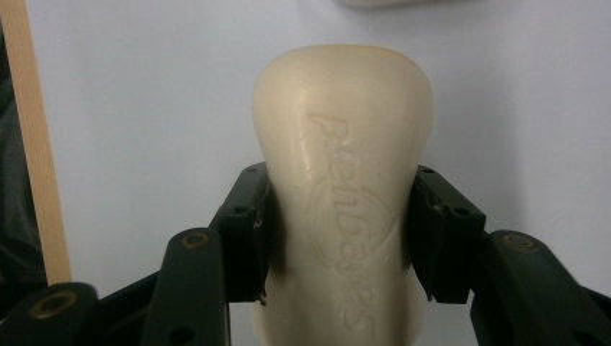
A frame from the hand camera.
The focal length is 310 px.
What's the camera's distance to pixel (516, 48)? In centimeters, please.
16.6 centimeters
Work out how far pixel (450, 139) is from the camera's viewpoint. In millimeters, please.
169 millimeters
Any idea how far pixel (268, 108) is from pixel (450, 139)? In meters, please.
0.129 meters
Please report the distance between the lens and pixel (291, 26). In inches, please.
6.6 inches
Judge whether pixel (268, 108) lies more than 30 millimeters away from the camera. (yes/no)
Yes
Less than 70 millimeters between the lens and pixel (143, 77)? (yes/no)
No
